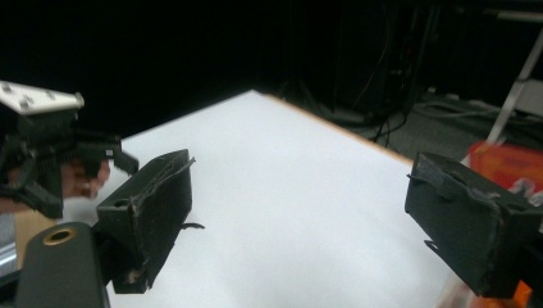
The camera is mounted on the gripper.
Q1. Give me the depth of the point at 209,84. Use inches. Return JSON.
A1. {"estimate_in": 54.6}

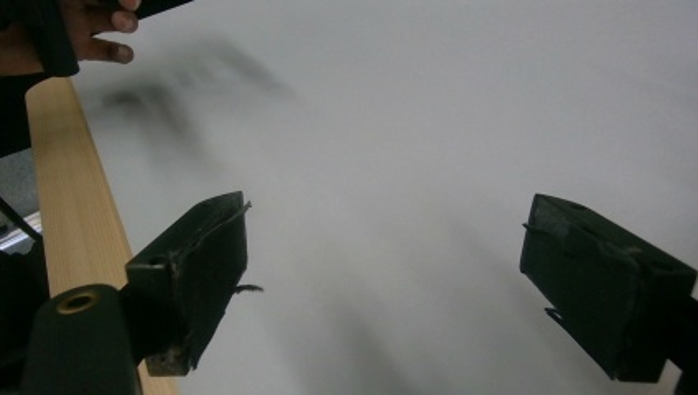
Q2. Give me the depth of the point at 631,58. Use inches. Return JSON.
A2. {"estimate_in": 10.9}

